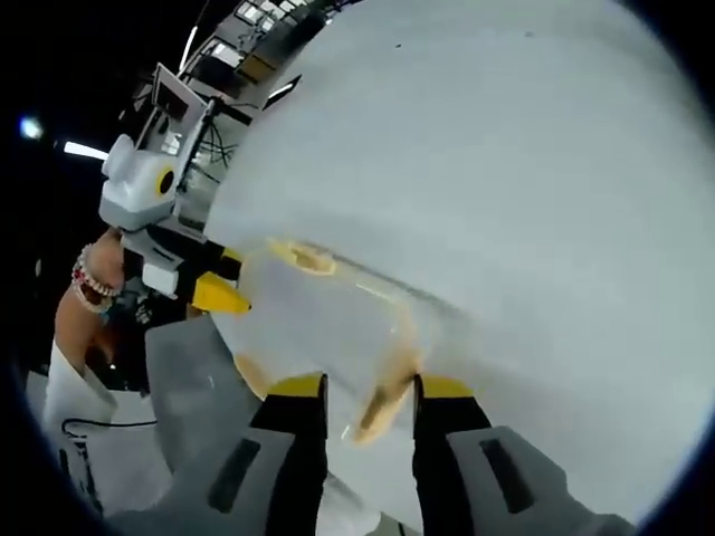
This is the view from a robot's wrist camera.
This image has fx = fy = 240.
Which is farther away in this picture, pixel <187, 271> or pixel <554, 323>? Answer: pixel <187, 271>
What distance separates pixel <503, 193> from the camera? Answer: ~15.5 centimeters
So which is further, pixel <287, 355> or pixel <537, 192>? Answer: pixel <287, 355>
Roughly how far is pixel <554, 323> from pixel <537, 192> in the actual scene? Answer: ~9.7 centimeters
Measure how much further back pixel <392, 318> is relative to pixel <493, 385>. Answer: ~5.6 centimeters
